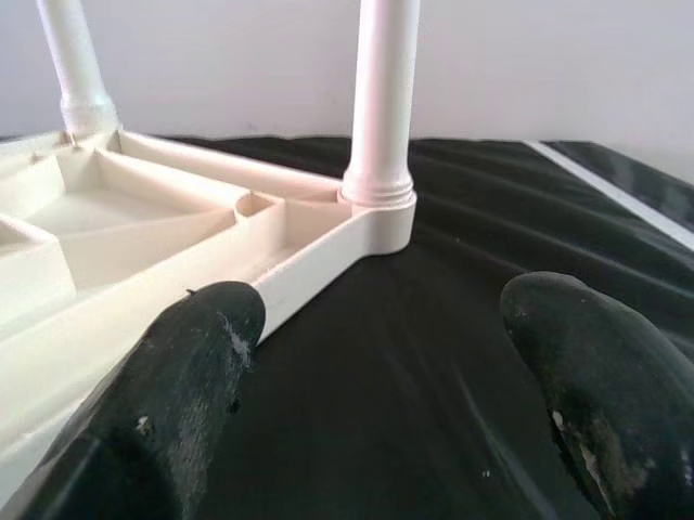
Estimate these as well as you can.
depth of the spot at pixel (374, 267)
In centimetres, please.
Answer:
about 31.6 cm
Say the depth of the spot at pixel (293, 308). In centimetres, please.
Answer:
about 25.5 cm
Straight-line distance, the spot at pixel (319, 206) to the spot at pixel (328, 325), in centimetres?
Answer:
about 9.5 cm
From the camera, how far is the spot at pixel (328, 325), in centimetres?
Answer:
about 25.6 cm
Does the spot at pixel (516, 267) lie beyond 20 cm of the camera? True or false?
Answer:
true
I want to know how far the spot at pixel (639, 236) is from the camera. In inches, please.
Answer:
about 14.8 in
